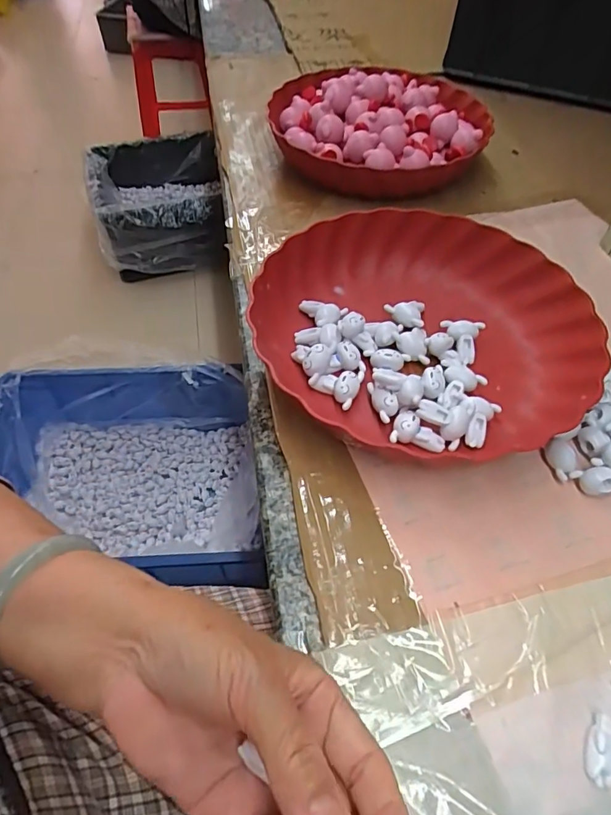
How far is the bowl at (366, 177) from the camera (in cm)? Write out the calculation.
Endpoints: (268, 120), (495, 130)
Actual span ≈ 25.8 cm
Span in pixels = √((495 - 268)² + (130 - 120)²) = 227 px
Focal length ≈ 480 px
Distance = focal length · actual span / span in pixels = 480 · 25.8 / 227 = 54.6 cm
